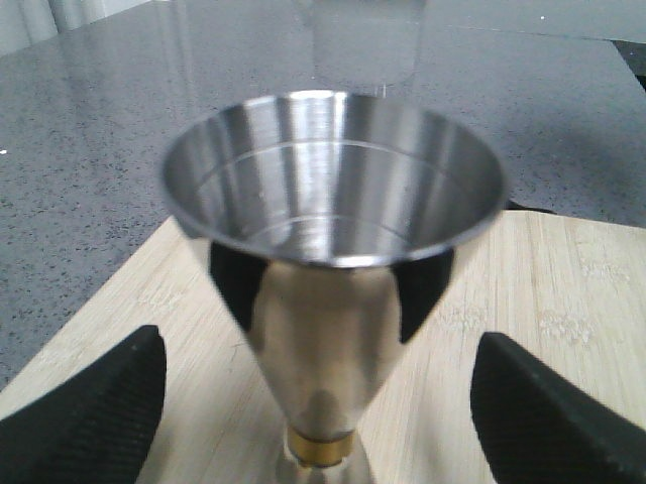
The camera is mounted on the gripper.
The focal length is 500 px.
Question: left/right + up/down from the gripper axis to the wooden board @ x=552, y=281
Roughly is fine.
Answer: 10 cm to the right / 3 cm down

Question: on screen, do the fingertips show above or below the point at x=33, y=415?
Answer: Above

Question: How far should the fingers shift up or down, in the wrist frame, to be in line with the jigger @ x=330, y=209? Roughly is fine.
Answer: 4 cm up

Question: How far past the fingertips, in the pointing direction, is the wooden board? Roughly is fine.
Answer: Roughly 10 cm

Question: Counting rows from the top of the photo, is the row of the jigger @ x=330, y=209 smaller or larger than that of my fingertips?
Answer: Smaller

